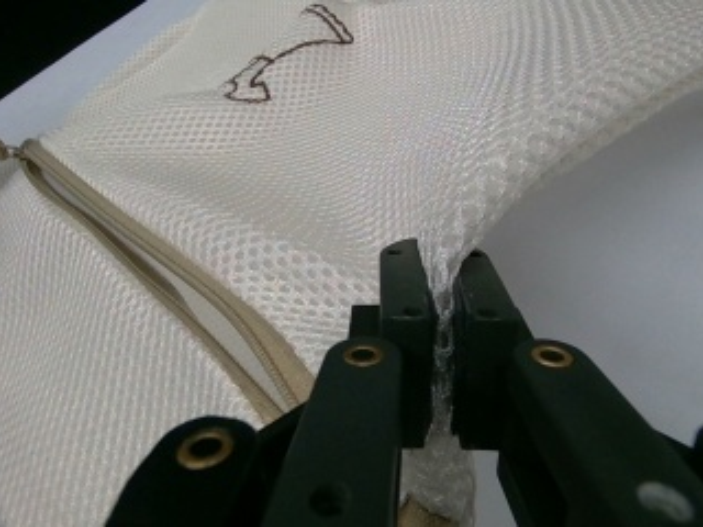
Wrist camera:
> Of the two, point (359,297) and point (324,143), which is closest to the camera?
The closer one is point (359,297).
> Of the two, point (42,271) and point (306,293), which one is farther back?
I'd go with point (42,271).
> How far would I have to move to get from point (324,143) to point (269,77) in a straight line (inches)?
Just about 2.5 inches.
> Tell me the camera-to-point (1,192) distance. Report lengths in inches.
The camera is 10.1 inches from point (1,192).
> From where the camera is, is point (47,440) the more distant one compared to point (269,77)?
No
